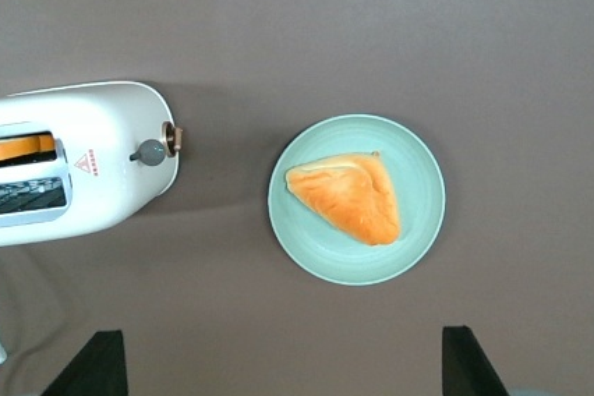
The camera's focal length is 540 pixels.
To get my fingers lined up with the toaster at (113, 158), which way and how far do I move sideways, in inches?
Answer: 6.9 inches left
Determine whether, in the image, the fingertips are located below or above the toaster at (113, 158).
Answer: below
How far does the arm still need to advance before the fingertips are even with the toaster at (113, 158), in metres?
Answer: 0.314 metres
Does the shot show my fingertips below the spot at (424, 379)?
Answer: no
